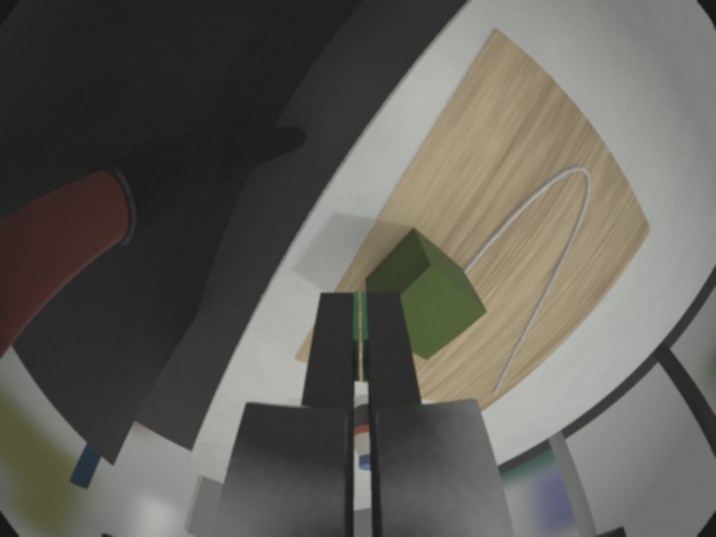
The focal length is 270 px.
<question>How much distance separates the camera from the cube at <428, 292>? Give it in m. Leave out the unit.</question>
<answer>0.166</answer>
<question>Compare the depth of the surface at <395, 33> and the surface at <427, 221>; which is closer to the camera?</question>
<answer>surface at <427, 221></answer>
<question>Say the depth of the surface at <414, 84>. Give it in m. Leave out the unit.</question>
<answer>0.155</answer>
